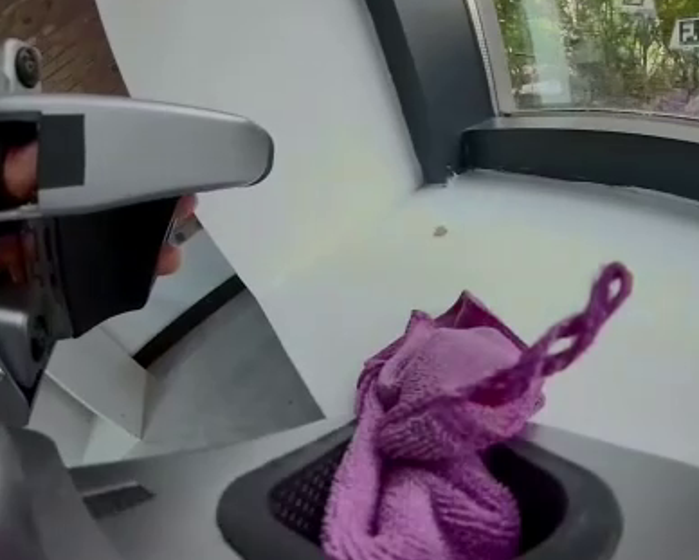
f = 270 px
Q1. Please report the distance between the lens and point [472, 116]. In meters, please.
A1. It's 0.277 m away.

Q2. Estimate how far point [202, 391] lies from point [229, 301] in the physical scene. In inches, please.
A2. Estimated: 17.2 in.

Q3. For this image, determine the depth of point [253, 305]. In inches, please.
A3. Estimated at 46.7 in.

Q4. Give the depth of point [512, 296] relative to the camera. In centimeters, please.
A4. That's 14.3 cm.

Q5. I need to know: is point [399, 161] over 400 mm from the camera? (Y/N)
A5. N.

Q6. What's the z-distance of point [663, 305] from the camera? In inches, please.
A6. About 3.2 in from the camera.

